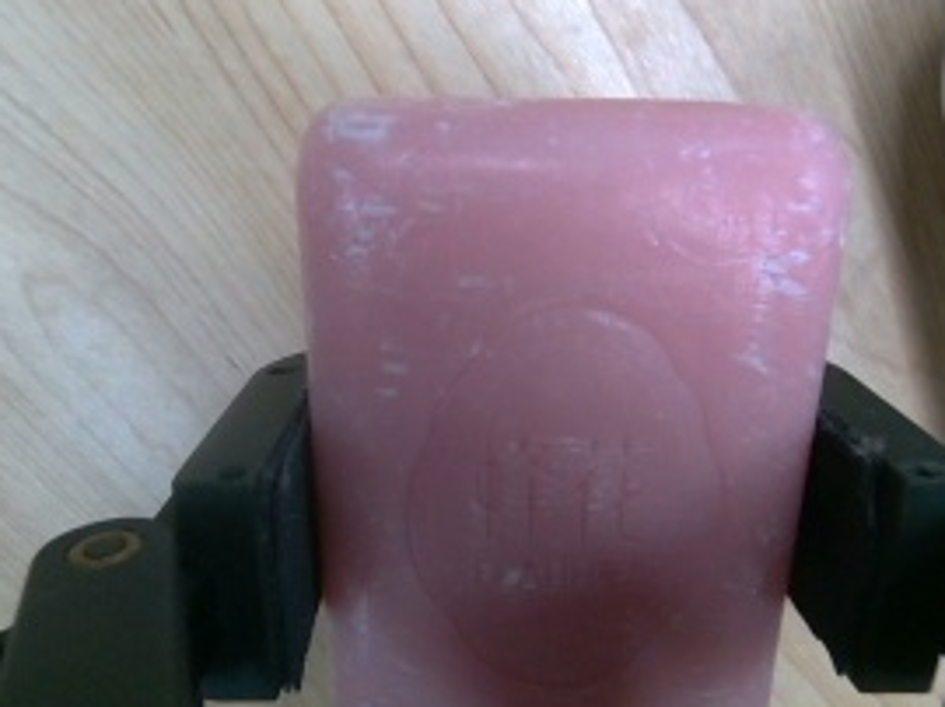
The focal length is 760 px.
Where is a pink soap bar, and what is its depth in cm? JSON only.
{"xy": [575, 250], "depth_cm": 6.9}
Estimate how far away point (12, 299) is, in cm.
12.8
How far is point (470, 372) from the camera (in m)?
0.072
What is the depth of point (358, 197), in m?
0.068
